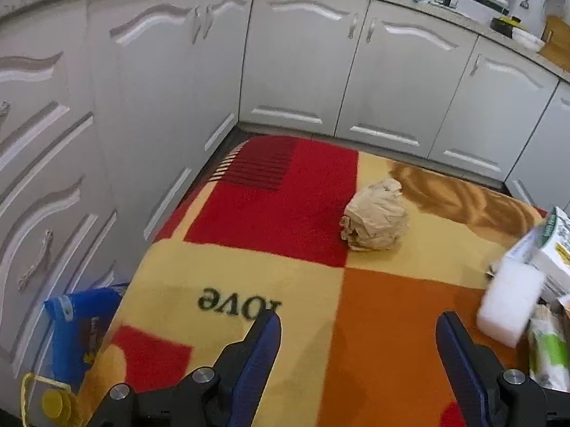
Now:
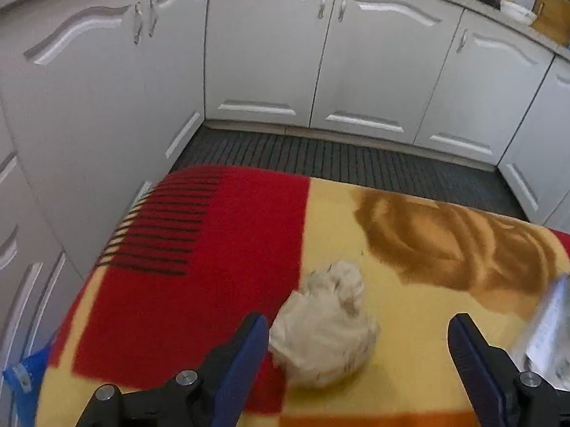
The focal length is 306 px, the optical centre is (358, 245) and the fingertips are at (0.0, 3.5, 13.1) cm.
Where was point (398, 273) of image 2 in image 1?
[419, 207]
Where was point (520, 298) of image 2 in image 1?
[502, 235]
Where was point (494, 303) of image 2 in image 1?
[485, 233]
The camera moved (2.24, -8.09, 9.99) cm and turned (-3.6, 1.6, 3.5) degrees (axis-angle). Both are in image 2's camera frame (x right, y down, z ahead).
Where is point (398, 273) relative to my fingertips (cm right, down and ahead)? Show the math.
Match in image 1: (419, 207)
Lens distortion: small
Without the rotation = (419, 207) rotated by (3.6, -1.6, -3.5) degrees = (408, 184)
Disparity in y = 184 - 273 = -89 px
Pixels from centre = 184 - 245 = -61 px
Depth = (focal length * move down - pixels from centre * move ahead) / disparity = (306 * (-8.09) - (-61) * 9.99) / (-89) = (-2475.54 - (-609.39)) / (-89) = -1866.15 / (-89) = 21.0 cm
Right of the camera = (x - centre x) * depth / focal length = (398 - 358) * 21.0 / 306 = 2.7 cm
Down from the camera = (y - centre y) * depth / focal length = (273 - 245) * 21.0 / 306 = 1.9 cm
From the fingertips = (right, down, depth) - fingertips = (2.7, 1.9, 21.0) - (0.0, 3.5, 13.1) = (2.7, -1.6, 7.9) cm
Between the fingers? no
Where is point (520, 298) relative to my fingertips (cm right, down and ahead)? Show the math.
Match in image 1: (502, 235)
Lens distortion: too large to triangulate
Depth by eye ~ 21.4 cm
Right of the camera ~ 12.8 cm
Down from the camera ~ 4.2 cm
From the fingertips = (right, down, depth) - fingertips = (12.8, 4.2, 21.4) - (0.0, 3.5, 13.1) = (12.8, 0.7, 8.3) cm
Between the fingers? no
